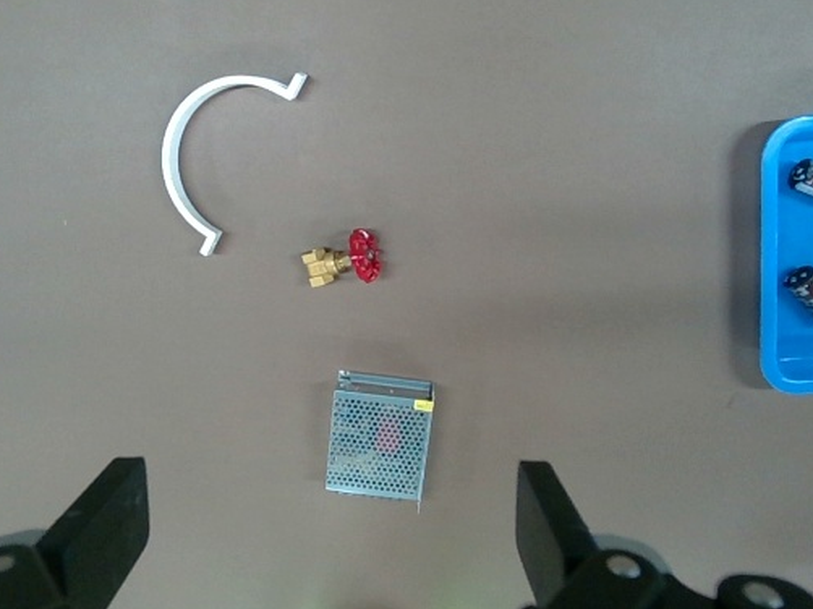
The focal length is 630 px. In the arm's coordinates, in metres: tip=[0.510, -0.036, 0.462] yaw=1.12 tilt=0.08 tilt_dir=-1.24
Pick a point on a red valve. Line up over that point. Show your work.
Red valve: at (363, 250)
Spot straight below the gripper: (387, 252)
Error right in the image: about -0.021 m
Error up in the image: about 0.007 m
Image right, in the arm's axes = (cos(yaw), sin(yaw)) = (cos(1.12), sin(1.12)) = (0.436, 0.900)
Image up, in the arm's axes = (-sin(yaw), cos(yaw)) = (-0.900, 0.436)
Move = error right * image right + error up * image up = -0.021 * (0.436, 0.900) + 0.007 * (-0.900, 0.436) = (-0.015, -0.016) m
New position = tip + move = (0.510, -0.036) + (-0.015, -0.016) = (0.495, -0.052) m
Distance to move = sqrt((-0.015)^2 + (-0.016)^2) = 0.022 m
Lined up before the move (within 0.02 m)? 0.022 >= 0.02, so no
